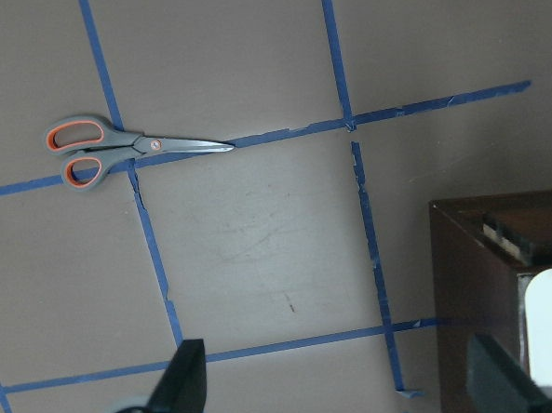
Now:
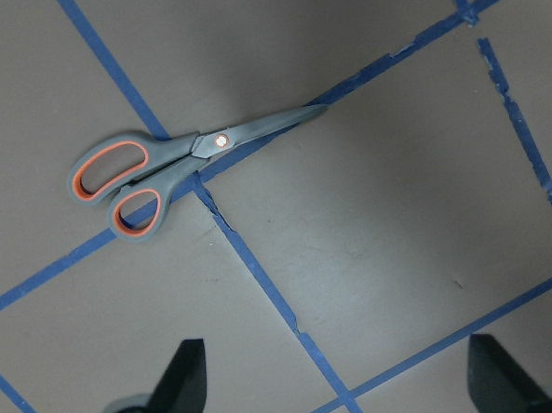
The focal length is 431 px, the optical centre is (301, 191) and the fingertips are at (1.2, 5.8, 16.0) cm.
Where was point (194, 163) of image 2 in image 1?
[132, 153]
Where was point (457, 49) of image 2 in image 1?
[336, 143]
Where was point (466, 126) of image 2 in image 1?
[328, 197]
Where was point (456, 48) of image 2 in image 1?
[335, 142]
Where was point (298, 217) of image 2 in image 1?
[192, 216]
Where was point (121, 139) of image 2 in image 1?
[90, 118]
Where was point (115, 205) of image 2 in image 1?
[70, 160]
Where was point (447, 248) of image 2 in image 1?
[291, 279]
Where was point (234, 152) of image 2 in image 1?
[162, 155]
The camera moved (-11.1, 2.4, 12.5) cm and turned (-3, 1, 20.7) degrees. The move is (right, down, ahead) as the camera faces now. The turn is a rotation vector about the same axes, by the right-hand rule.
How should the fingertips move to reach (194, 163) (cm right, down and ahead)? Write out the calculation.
Match in image 1: (132, 153)
Lens distortion: small
With the camera's turn undone = (132, 153) rotated by (3, -1, -20.7) degrees = (116, 195)
Disparity in x = 116 - 194 = -78 px
Pixels from centre = 116 - 301 = -185 px
Depth = (focal length · move right - pixels from centre · move ahead) / disparity = (431 · (-11.1) - (-185) · 12.5) / (-78) = (-4784.1 - (-2312.5)) / (-78) = -2471.6 / (-78) = 31.7 cm
Right of the camera = (x - centre x) · depth / focal length = (194 - 301) · 31.7 / 431 = -7.9 cm
Down from the camera = (y - centre y) · depth / focal length = (163 - 191) · 31.7 / 431 = -2.1 cm
Offset = (right, down, depth) - fingertips = (-7.9, -2.1, 31.7) - (1.2, 5.8, 16.0) = (-9.1, -7.9, 15.7) cm
Between the fingers? no
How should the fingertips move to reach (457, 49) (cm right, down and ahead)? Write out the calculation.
Match in image 1: (336, 143)
Lens distortion: small
With the camera's turn undone = (336, 143) rotated by (3, -1, -20.7) degrees = (305, 113)
Disparity in x = 305 - 457 = -152 px
Pixels from centre = 305 - 301 = 4 px
Depth = (focal length · move right - pixels from centre · move ahead) / disparity = (431 · (-11.1) - 4 · 12.5) / (-152) = (-4784.1 - 50) / (-152) = -4834.1 / (-152) = 31.8 cm
Right of the camera = (x - centre x) · depth / focal length = (457 - 301) · 31.8 / 431 = 11.5 cm
Down from the camera = (y - centre y) · depth / focal length = (49 - 191) · 31.8 / 431 = -10.5 cm
Offset = (right, down, depth) - fingertips = (11.5, -10.5, 31.8) - (1.2, 5.8, 16.0) = (10.3, -16.3, 15.8) cm
Between the fingers? no
